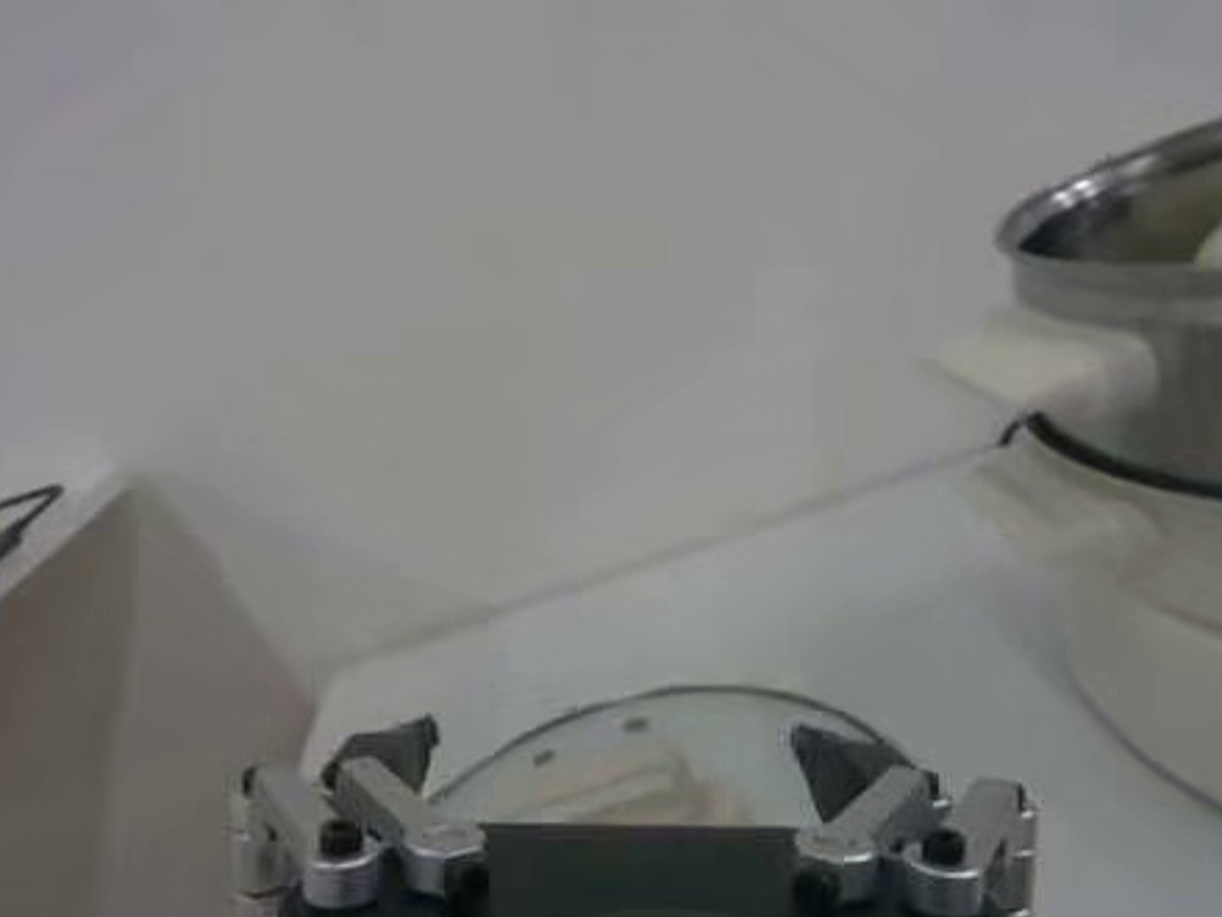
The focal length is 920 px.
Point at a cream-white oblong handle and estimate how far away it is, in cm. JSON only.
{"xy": [1056, 368], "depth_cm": 29.6}
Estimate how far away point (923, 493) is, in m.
0.652
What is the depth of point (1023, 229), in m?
0.383
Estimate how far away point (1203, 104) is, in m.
0.608
